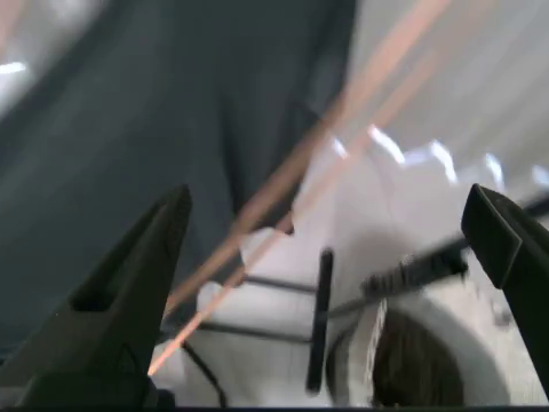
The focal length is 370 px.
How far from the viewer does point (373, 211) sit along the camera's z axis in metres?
1.222

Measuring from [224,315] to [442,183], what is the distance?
2.876 feet

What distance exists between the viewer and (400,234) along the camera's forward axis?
1204 mm

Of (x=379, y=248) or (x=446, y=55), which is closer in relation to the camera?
(x=446, y=55)

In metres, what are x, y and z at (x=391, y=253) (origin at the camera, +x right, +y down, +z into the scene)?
(0.387, 0.155, 1.178)

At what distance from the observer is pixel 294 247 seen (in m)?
1.148

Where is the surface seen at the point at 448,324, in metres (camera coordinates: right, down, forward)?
(0.413, 0.279, 0.833)

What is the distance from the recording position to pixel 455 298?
746 mm

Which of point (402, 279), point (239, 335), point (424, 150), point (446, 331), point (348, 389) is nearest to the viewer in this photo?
point (402, 279)

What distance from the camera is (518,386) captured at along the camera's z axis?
70.5cm

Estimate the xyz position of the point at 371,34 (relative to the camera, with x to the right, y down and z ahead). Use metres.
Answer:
(0.229, -0.403, 0.844)

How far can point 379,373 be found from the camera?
39.26 inches

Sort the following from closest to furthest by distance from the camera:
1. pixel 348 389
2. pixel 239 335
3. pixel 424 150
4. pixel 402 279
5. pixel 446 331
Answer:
pixel 402 279 < pixel 348 389 < pixel 446 331 < pixel 239 335 < pixel 424 150

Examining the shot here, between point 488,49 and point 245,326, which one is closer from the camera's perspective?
point 488,49

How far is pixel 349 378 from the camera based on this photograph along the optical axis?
2.365 feet

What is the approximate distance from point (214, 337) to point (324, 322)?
311 millimetres

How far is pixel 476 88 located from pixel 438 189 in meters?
0.424

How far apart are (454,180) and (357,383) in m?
0.920

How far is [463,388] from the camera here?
2.874 ft

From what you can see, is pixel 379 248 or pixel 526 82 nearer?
pixel 526 82

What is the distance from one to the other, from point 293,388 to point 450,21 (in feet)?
3.288

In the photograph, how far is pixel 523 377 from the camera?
2.255ft

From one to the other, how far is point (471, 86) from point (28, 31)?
122.5 cm
